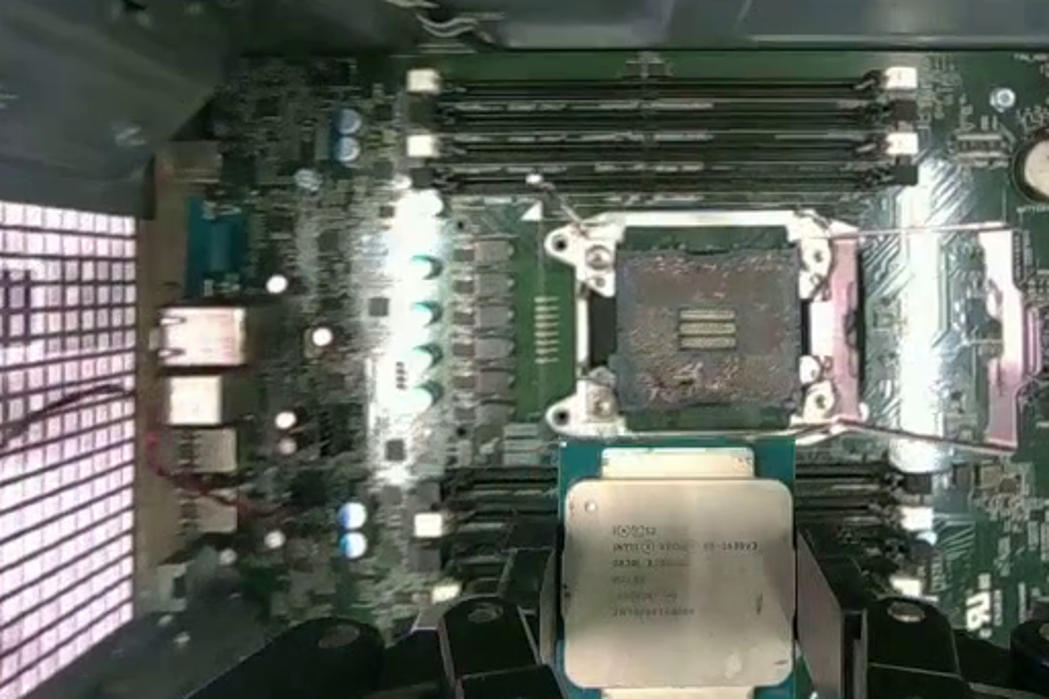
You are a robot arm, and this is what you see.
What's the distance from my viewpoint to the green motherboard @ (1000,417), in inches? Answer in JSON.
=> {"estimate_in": 10.3}
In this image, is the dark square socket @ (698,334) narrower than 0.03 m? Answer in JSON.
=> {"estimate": false}
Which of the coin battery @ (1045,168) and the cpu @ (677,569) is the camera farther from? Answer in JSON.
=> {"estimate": "coin battery"}
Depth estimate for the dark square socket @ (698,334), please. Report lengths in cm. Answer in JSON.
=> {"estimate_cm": 26.0}
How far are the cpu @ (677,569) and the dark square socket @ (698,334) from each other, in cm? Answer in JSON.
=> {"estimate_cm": 11.6}
